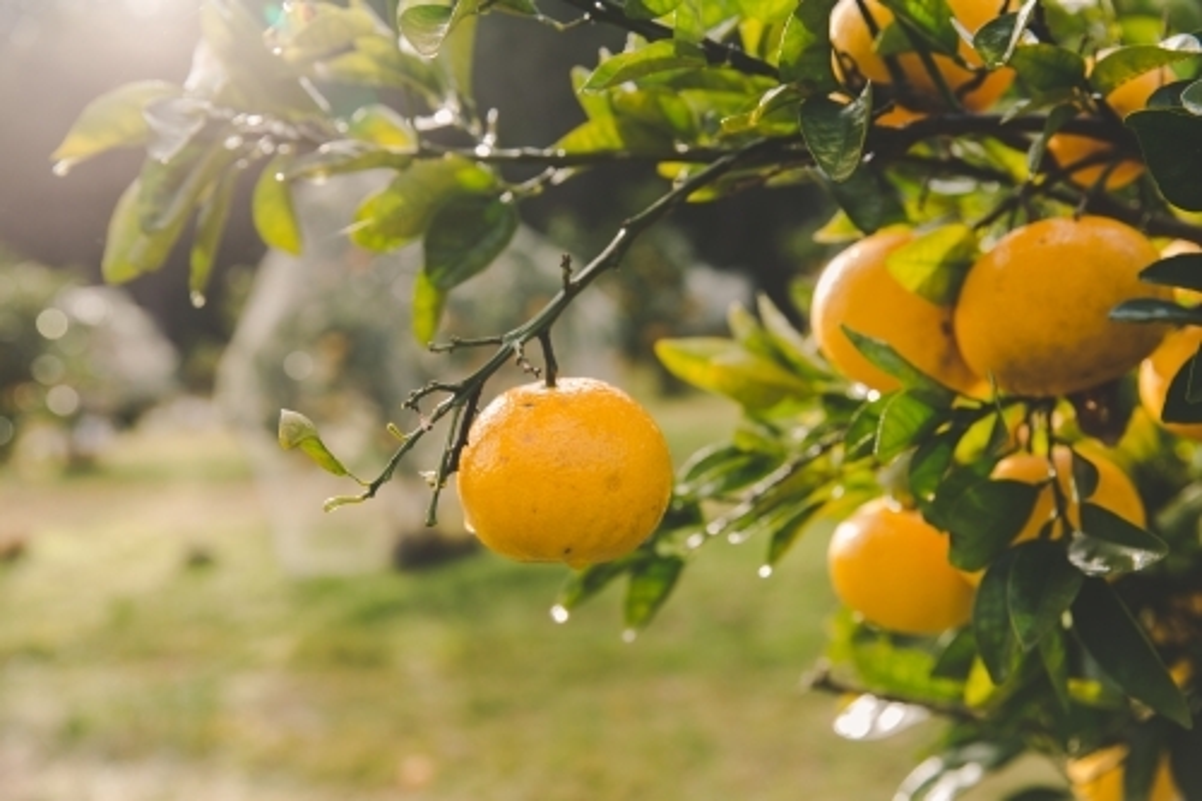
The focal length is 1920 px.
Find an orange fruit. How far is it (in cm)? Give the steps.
Position in the image: (566, 472)
Edge pixels: (460, 479), (671, 467)
Size in pixels = √((671 - 460)² + (479 - 467)²) = 211 px
Actual size ≈ 6.6 cm
Distance from the camera = focal length × actual size / size in pixels = 1920 × 6.6 / 211 = 60.1 cm
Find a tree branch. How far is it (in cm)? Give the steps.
Position in the image: (537, 328)
Edge pixels: (364, 496), (768, 140)
Size in pixels = √((768 - 364)² + (496 - 140)²) = 538 px
Actual size ≈ 16.0 cm
Distance from the camera = focal length × actual size / size in pixels = 1920 × 16.0 / 538 = 57.1 cm
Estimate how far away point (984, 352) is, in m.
0.657
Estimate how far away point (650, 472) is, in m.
0.606
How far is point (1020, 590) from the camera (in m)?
0.636
